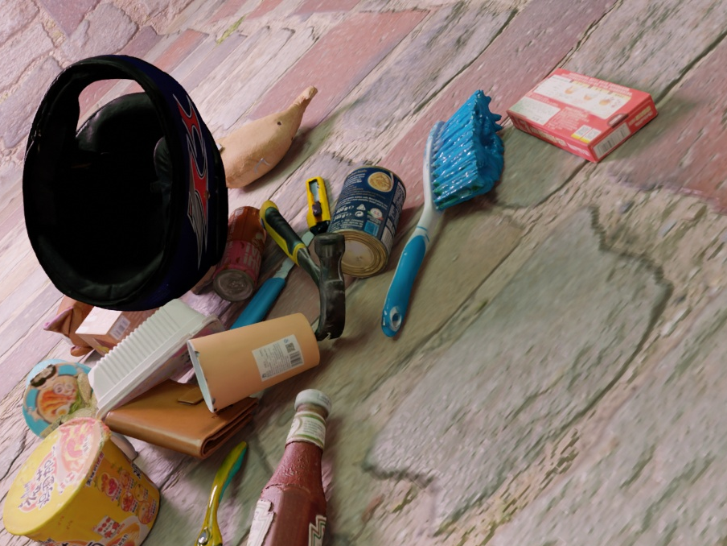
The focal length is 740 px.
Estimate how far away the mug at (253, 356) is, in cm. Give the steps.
Edges: (196, 378), (316, 340)
Real size across the line of sight ≈ 13.0 cm
Size in pixels = sqrt((316 - 196)^2 + (378 - 340)^2) = 126 px
Distance = focal length * real size / size in pixels = 740 * 13.0 / 126 = 76.3 cm
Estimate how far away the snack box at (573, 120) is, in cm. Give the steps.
Edges: (507, 113), (657, 112)
Real size across the line of sight ≈ 15.6 cm
Size in pixels = sqrt((657 - 507)^2 + (113 - 112)^2) = 150 px
Distance = focal length * real size / size in pixels = 740 * 15.6 / 150 = 77.0 cm
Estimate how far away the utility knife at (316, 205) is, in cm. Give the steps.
Edges: (317, 176), (319, 233)
Real size across the line of sight ≈ 7.9 cm
Size in pixels = sqrt((319 - 317)^2 + (233 - 176)^2) = 57 px
Distance = focal length * real size / size in pixels = 740 * 7.9 / 57 = 102.6 cm
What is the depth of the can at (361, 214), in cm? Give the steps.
Edges: (379, 166), (349, 276)
Real size across the line of sight ≈ 12.9 cm
Size in pixels = sqrt((379 - 349)^2 + (276 - 166)^2) = 114 px
Distance = focal length * real size / size in pixels = 740 * 12.9 / 114 = 83.7 cm
